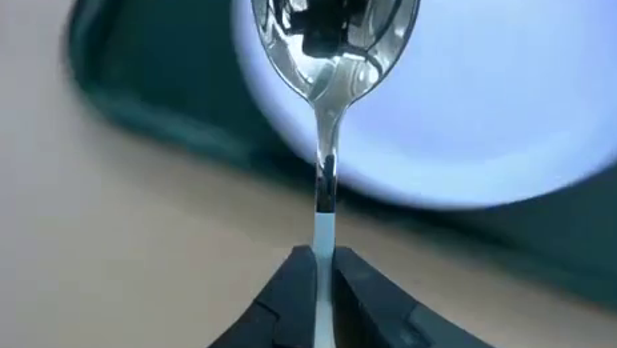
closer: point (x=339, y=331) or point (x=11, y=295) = point (x=339, y=331)
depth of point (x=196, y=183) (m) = 0.293
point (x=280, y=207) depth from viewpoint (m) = 0.286
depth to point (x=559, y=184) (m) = 0.251
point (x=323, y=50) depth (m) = 0.113
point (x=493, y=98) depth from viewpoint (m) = 0.270
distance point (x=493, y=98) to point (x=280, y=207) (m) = 0.148
